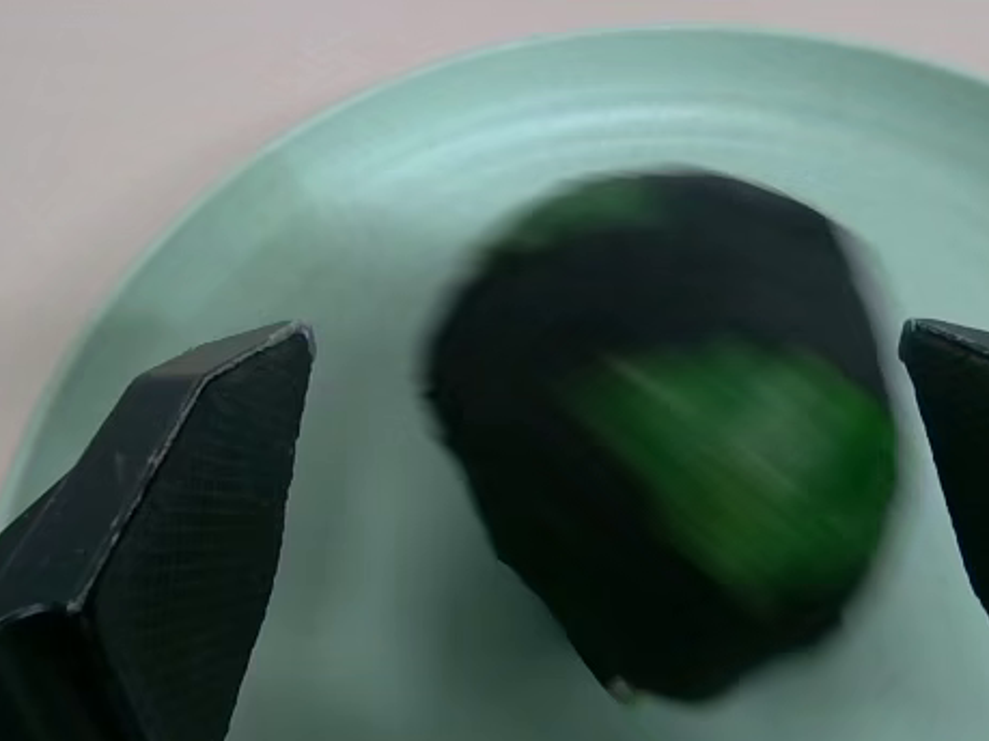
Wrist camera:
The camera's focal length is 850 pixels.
Is the breadth of the lumpy dark green-black toy smaller than 6.2cm? Yes or no?
Yes.
Let me know the depth of the lumpy dark green-black toy. [cm] Just the number.
8.4
